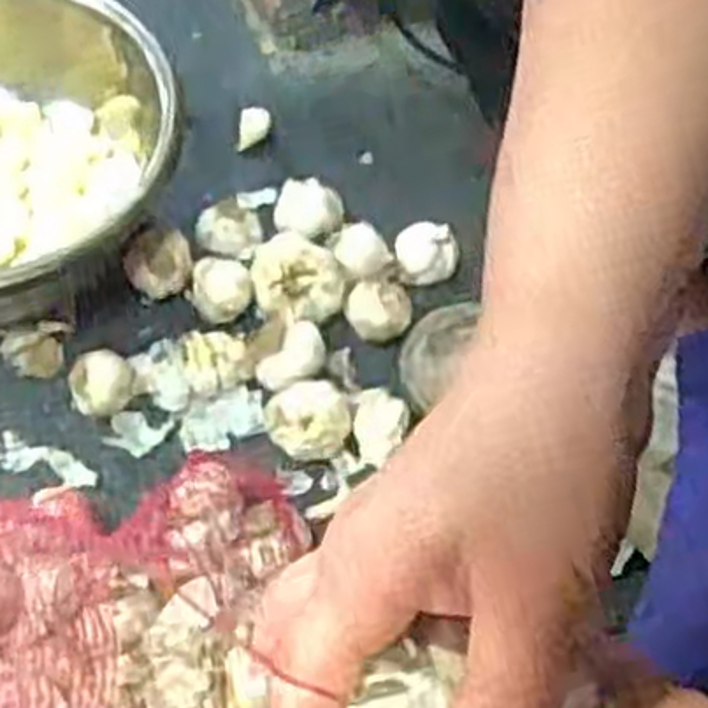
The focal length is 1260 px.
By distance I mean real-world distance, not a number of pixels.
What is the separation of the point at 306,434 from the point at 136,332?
0.14 meters

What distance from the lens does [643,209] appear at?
12.93 inches

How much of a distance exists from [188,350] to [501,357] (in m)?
0.49

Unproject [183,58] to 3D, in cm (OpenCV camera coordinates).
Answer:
(-13.2, -22.9, 95.3)

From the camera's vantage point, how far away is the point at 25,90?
2.960ft

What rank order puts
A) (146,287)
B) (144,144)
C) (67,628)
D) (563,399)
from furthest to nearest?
1. (144,144)
2. (146,287)
3. (67,628)
4. (563,399)

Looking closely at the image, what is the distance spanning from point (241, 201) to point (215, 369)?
0.14 metres

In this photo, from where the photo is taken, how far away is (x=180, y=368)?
0.79m

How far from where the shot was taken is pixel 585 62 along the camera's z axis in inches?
13.15

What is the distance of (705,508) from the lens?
0.48 metres

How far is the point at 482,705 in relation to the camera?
31.8 centimetres

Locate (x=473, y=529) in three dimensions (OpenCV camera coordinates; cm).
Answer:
(2.9, 4.3, 31.7)

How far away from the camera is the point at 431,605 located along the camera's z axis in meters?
0.34

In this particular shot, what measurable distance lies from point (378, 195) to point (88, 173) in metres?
0.21

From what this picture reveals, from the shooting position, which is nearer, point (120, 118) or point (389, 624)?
point (389, 624)

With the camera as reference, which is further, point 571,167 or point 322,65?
point 322,65

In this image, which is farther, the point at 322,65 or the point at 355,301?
the point at 322,65

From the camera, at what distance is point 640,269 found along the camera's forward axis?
0.33 m

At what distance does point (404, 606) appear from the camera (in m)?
0.33

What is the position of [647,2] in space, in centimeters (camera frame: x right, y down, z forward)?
(7.6, -9.1, 32.8)

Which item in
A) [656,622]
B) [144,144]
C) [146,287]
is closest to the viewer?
[656,622]

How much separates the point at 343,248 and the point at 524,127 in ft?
1.58

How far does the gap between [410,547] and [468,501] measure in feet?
0.07
